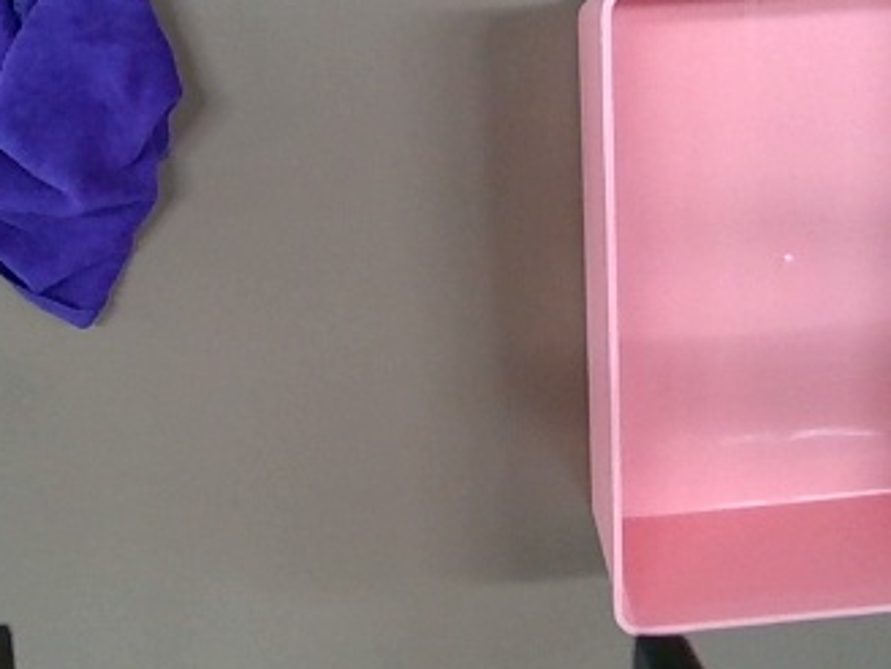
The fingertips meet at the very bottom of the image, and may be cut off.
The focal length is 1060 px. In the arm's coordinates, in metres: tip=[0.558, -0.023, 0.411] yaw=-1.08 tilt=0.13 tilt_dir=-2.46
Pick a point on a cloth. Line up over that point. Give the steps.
Cloth: pixel (20, 61)
Where the gripper would land: (355, 193)
Gap right in the picture ≈ -0.156 m
Gap up in the picture ≈ 0.074 m
Picture right, in the arm's axes = (cos(yaw), sin(yaw)) = (cos(-1.08), sin(-1.08)) = (0.471, -0.882)
Picture up, in the arm's axes = (-sin(yaw), cos(yaw)) = (0.882, 0.471)
Move = gap right × picture right + gap up × picture up = -0.156 × (0.471, -0.882) + 0.074 × (0.882, 0.471) = (-0.008, 0.172) m
Target = tip + move = (0.558, -0.023) + (-0.008, 0.172) = (0.550, 0.149) m
Length of the move = √((-0.008)² + 0.172²) = 0.172 m
Lined up before the move (within 0.02 m)? 0.172 ≥ 0.02, so no
